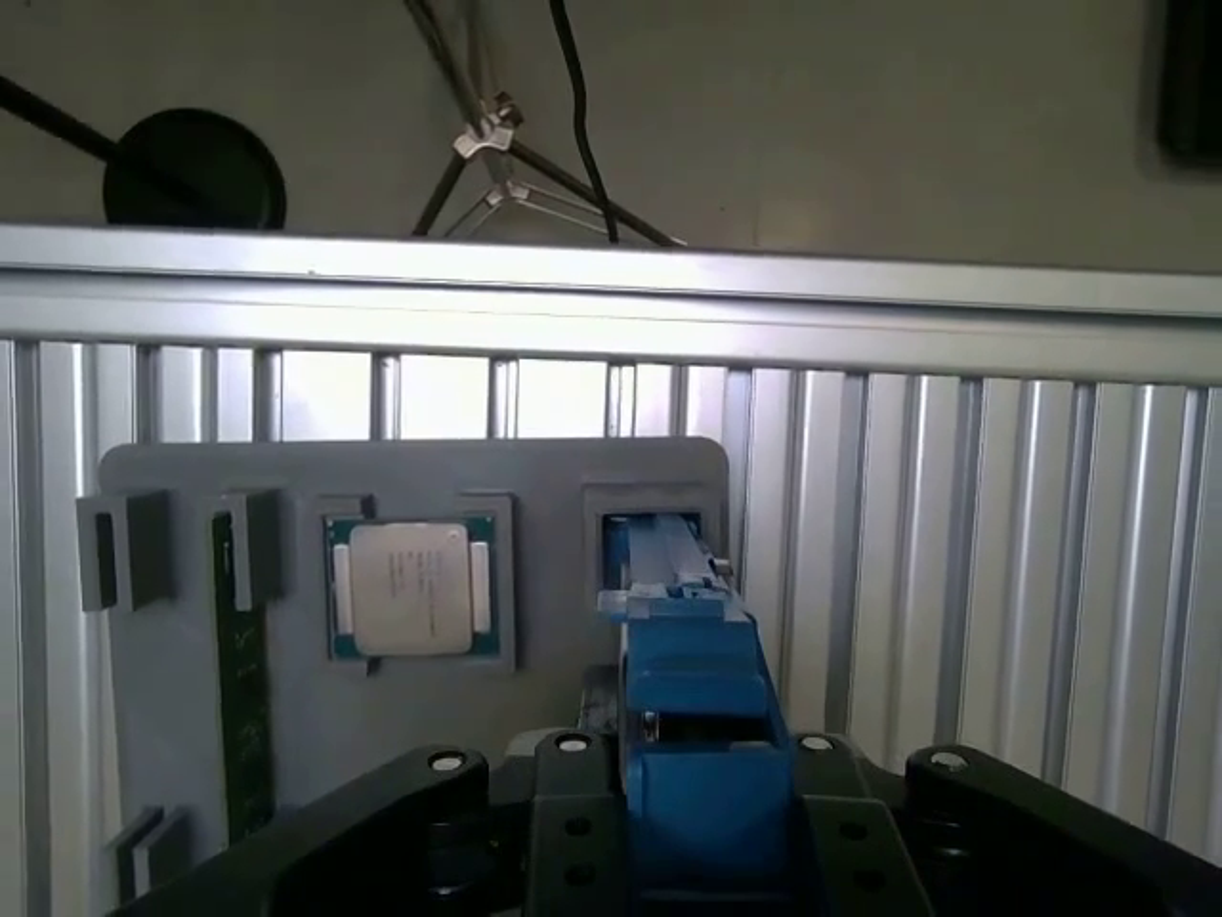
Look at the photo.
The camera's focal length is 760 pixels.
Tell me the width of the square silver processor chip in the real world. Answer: 1.5 in
